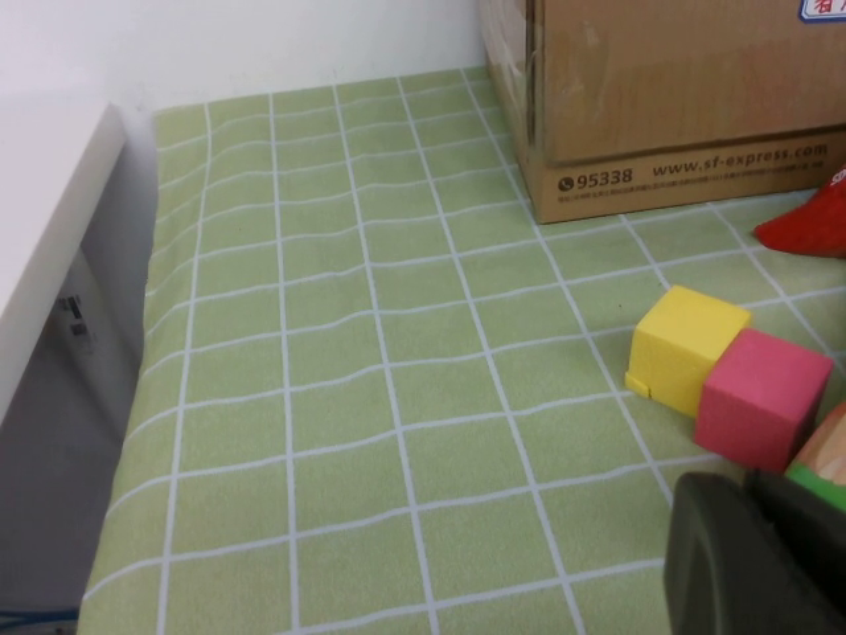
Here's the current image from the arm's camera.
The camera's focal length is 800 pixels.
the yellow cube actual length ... 5.0 centimetres
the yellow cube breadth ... 3.4 centimetres
